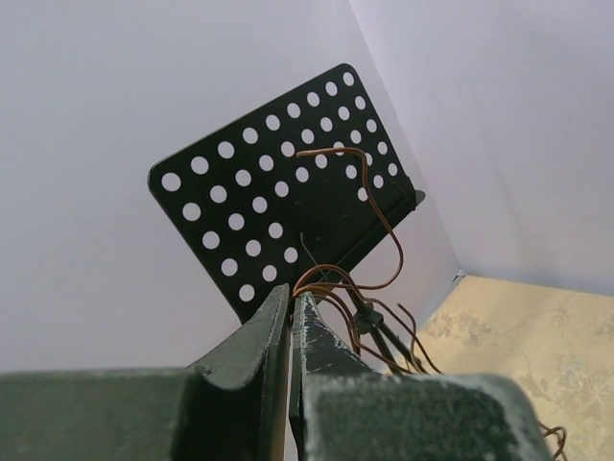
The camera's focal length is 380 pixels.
estimated depth of the surface at (x=535, y=50): 67.9 centimetres.
the surface at (x=464, y=105) camera distance: 84.5 centimetres.
camera-to-surface at (x=323, y=251) distance: 57.2 centimetres.
